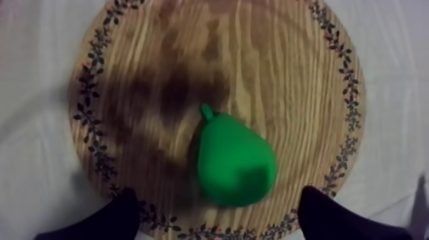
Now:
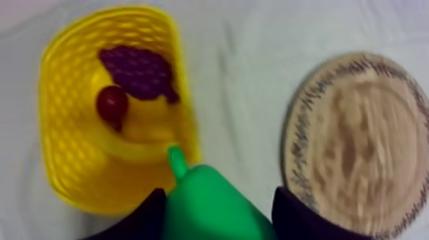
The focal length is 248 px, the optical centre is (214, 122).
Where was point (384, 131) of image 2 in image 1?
[240, 96]
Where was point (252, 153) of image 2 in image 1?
[43, 109]
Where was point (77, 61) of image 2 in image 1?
out of view
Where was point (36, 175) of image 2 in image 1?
out of view
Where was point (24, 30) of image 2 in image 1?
out of view
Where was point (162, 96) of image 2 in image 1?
out of view
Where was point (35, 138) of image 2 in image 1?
out of view
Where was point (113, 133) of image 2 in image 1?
out of view
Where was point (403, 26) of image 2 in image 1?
out of view
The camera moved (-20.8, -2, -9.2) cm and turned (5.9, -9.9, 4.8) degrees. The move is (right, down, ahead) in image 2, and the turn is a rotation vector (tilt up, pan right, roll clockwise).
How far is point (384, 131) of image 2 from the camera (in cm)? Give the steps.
Same point in image 1: (240, 96)
Lens distortion: too large to triangulate
Estimated depth ≈ 32.9 cm
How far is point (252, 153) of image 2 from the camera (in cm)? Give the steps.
Same point in image 1: (43, 109)
Lens distortion: too large to triangulate
Estimated depth ≈ 35.6 cm
